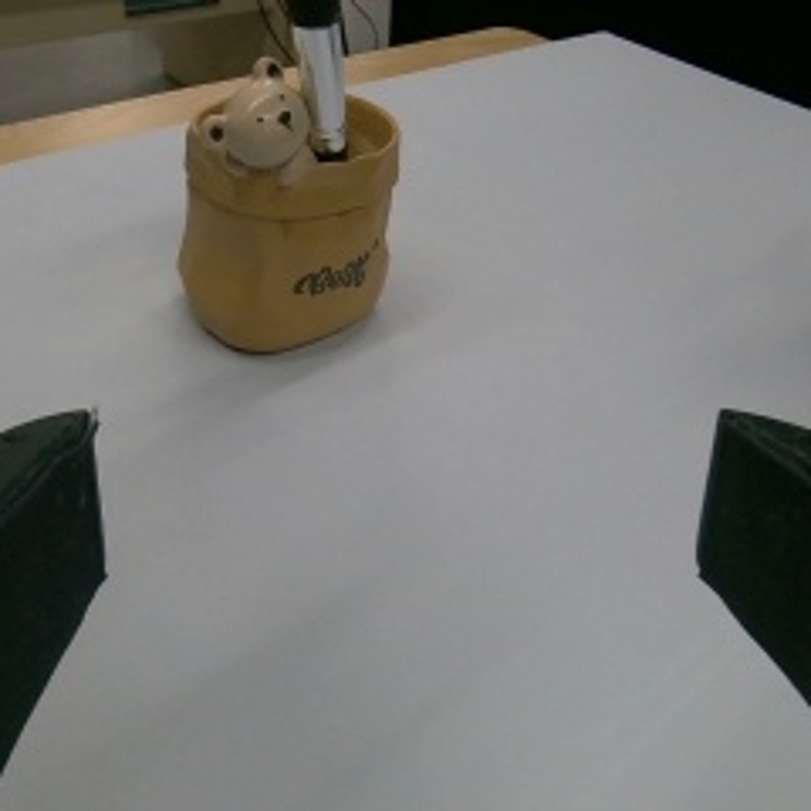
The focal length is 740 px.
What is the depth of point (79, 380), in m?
0.275
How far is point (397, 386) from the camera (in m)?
0.283
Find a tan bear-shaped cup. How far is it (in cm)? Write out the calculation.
Location: (285, 211)
Opposite edges: (281, 348), (296, 92)
Apparent span = √((296 - 281)² + (348 - 92)²) = 256 px
True span ≈ 9.4 cm
Distance from the camera = focal length · true span / apparent span = 740 · 9.4 / 256 = 27.2 cm
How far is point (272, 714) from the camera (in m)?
0.188
